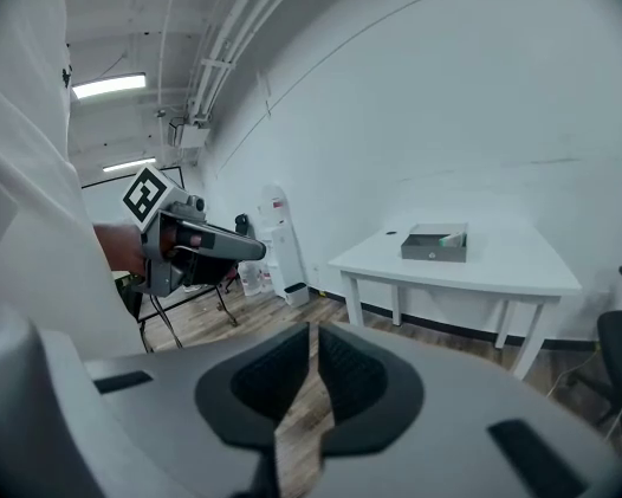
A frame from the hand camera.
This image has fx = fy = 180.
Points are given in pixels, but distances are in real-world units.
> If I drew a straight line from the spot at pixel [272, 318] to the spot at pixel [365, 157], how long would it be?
Approx. 1.51 m
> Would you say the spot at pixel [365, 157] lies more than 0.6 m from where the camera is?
Yes
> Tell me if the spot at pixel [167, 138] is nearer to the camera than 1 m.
No
